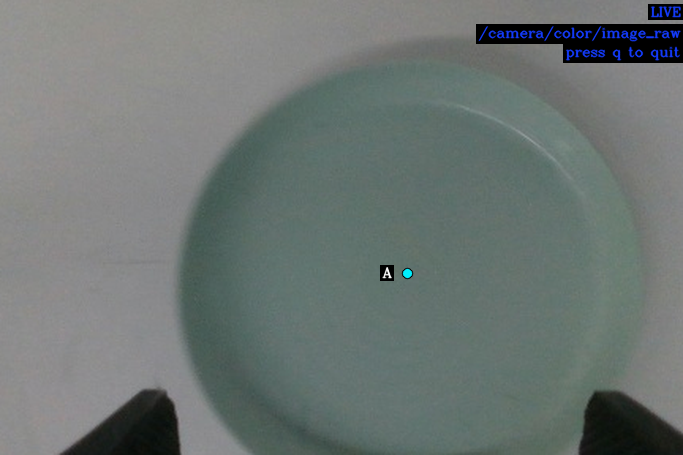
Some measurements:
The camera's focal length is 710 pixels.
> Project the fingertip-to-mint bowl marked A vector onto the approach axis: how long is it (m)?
0.177 metres.
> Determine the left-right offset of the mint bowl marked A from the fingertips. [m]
0.021 metres right.
